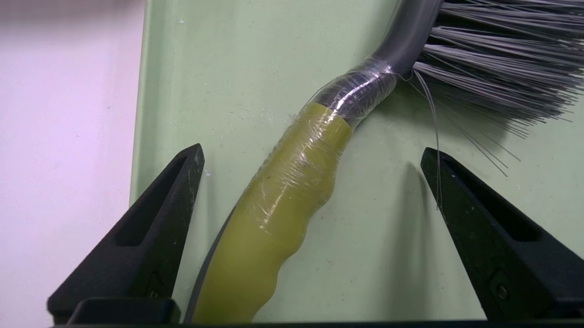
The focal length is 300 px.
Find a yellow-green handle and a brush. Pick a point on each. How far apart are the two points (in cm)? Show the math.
Yellow-green handle: pixel (289, 190), depth ≈ 10.5 cm
Brush: pixel (487, 51), depth ≈ 11.0 cm
Gap in the image plane ≈ 9.1 cm
Depth gap = 11.0 - 10.5 = 0.5 cm
Distance = √(gap in the image plane² + depth gap²) = √(9.1² + 0.5²) = 9.1 cm
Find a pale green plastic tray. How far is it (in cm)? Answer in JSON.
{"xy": [242, 56], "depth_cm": 14.7}
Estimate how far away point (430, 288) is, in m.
0.125
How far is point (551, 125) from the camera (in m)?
0.135
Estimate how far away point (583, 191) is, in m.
0.129
